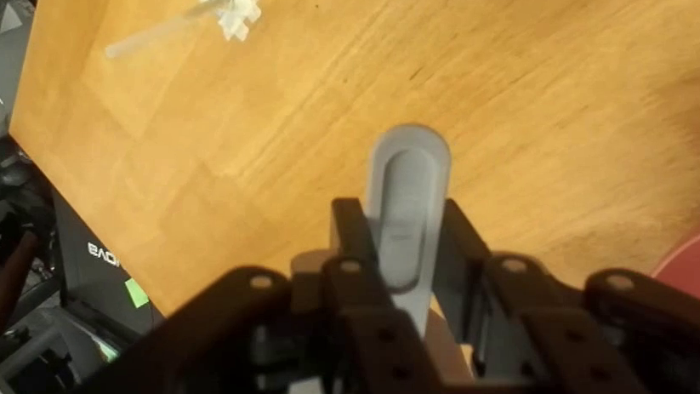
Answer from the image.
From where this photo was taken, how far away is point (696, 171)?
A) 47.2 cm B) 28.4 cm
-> B
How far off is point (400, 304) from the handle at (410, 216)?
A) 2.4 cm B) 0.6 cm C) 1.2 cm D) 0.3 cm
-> A
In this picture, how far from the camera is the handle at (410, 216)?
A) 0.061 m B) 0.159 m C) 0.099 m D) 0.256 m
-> B
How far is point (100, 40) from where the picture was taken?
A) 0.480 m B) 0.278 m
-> A
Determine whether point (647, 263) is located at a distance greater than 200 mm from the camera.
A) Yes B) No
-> A
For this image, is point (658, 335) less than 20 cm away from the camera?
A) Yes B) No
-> A
